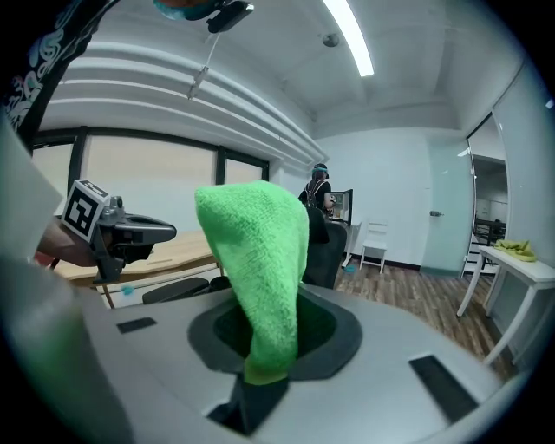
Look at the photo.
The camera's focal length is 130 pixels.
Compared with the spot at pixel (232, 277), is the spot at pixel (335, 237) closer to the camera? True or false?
false
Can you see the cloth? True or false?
true
